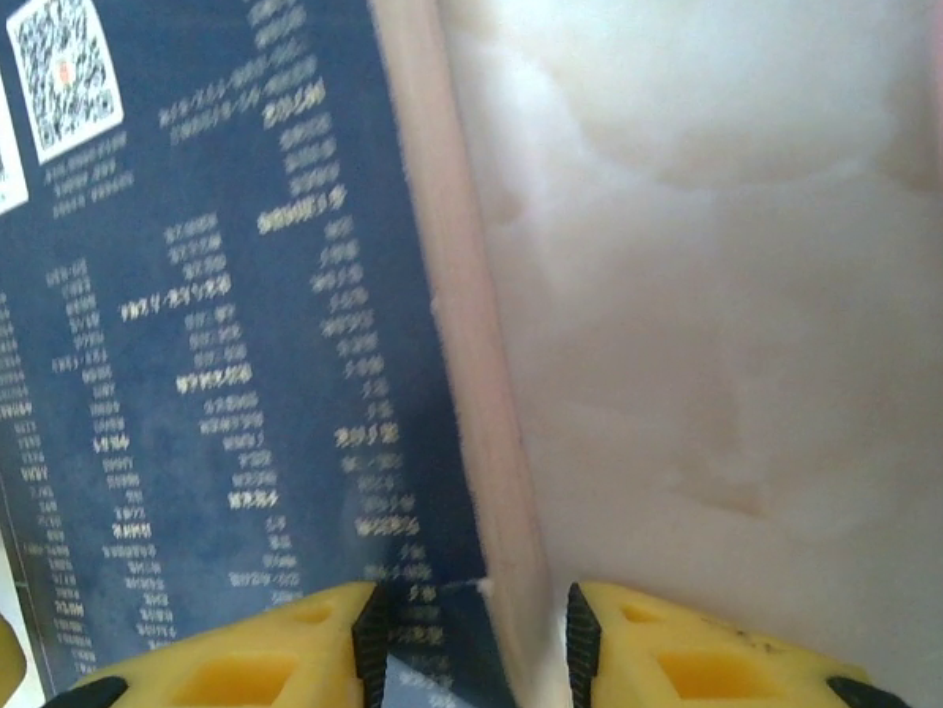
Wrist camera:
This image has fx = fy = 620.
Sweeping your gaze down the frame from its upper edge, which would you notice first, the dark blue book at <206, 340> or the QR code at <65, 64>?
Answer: the QR code
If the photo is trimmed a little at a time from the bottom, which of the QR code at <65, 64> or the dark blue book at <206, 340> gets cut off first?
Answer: the dark blue book
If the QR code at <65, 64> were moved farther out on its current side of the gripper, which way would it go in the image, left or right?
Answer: left
